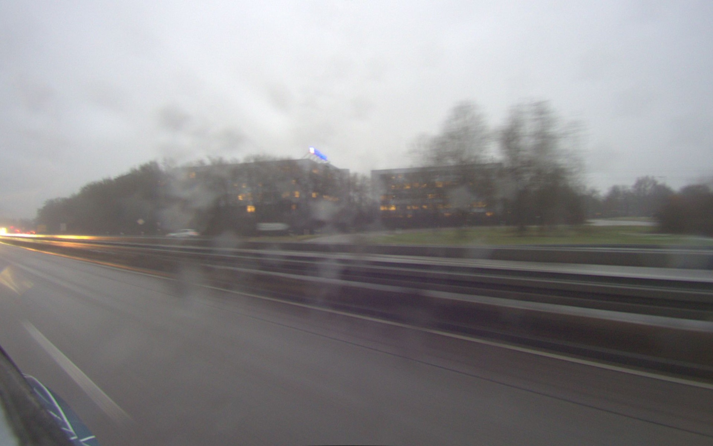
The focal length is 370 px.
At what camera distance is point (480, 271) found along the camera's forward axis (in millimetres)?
6259

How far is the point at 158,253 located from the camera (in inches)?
549

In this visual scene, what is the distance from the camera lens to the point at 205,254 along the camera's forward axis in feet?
40.6

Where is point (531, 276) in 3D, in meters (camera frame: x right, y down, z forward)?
(2.80, 0.82, 5.74)

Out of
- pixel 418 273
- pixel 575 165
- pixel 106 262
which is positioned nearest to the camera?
pixel 418 273

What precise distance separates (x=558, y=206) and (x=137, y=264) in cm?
3664

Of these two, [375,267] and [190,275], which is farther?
[190,275]

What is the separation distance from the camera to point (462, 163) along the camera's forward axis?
3469cm

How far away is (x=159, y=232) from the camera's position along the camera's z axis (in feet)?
195

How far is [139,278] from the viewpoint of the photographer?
38.7 feet

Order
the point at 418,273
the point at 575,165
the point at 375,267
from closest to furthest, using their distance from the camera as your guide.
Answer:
1. the point at 418,273
2. the point at 375,267
3. the point at 575,165

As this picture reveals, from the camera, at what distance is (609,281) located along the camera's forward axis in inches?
202

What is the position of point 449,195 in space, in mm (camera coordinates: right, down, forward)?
(9649, -2484, 36439)

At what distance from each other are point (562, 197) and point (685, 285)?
3302cm

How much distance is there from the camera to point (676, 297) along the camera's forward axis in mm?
4165

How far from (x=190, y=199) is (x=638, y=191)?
8511 cm

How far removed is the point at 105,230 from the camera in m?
76.8

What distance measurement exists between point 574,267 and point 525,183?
3114 centimetres

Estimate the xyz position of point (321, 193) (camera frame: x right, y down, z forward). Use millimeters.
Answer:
(-5753, -5351, 72633)

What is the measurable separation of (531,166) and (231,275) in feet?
102

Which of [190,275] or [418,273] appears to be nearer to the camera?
[418,273]

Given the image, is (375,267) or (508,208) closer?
(375,267)

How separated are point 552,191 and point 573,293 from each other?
36.4 metres
